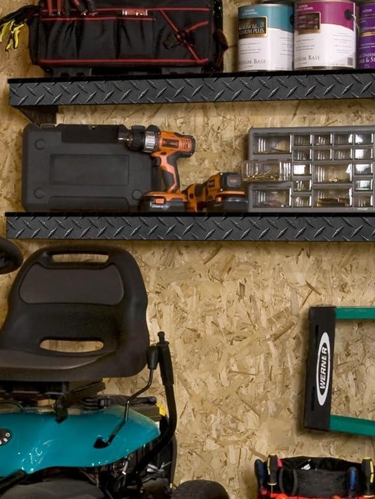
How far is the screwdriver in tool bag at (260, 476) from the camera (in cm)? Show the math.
Edge pixels: (260, 458), (262, 489)
Real size ≈ 9.9 cm
Size in the image = √((262 - 260)² + (489 - 458)²) = 31 px
Focal length ≈ 1290 px
Depth = focal length · real size / size in the image = 1290 · 9.9 / 31 = 412.0 cm
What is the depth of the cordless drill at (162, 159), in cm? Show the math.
Edge pixels: (155, 127), (155, 211)
Real size ≈ 28.2 cm
Size in the image = 211 - 127 = 84 px
Depth = focal length · real size / size in the image = 1290 · 28.2 / 84 = 433.1 cm
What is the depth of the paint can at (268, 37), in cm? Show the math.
Edge pixels: (265, 3), (265, 71)
Real size ≈ 22.5 cm
Size in the image = 71 - 3 = 68 px
Depth = focal length · real size / size in the image = 1290 · 22.5 / 68 = 426.8 cm
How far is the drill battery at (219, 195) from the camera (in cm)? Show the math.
Edge pixels: (184, 194), (246, 191)
Real size ≈ 20.7 cm
Size in the image = √((246 - 184)² + (194 - 191)²) = 62 px
Depth = focal length · real size / size in the image = 1290 · 20.7 / 62 = 430.7 cm
